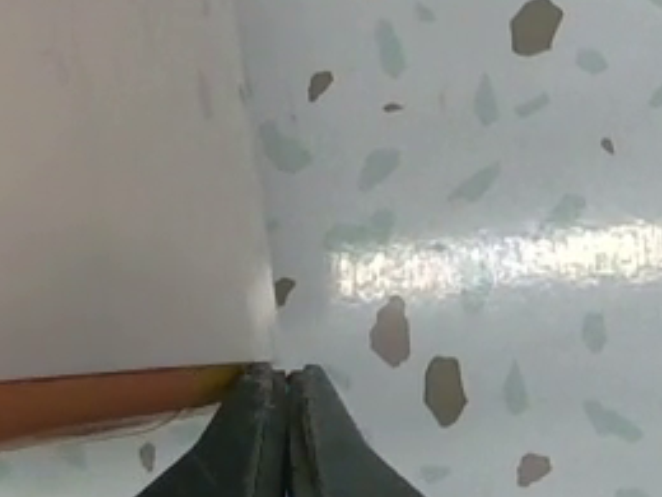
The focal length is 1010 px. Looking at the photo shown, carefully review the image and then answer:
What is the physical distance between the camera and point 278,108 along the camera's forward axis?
0.308 m

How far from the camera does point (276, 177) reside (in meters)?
0.306

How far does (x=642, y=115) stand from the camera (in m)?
0.301

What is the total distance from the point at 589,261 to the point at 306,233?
0.276 feet

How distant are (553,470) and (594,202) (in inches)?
3.13

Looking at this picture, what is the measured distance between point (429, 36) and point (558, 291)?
86 mm

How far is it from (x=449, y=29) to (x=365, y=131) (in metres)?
0.040

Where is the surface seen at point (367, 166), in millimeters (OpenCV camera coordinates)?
(11, -24, 305)

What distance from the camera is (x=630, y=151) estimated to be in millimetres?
301

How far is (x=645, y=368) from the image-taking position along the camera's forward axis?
0.295 meters

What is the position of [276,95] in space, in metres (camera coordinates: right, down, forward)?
(-0.017, -0.047, 0.308)

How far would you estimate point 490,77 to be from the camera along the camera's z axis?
30.5 centimetres

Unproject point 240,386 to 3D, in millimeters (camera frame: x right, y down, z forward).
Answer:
(-12, 19, 135)

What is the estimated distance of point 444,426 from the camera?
0.973 ft

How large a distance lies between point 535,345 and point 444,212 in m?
0.048

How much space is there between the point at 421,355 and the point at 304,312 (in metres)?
0.037

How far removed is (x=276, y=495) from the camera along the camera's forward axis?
0.100 metres

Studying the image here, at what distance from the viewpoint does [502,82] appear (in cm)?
30.5
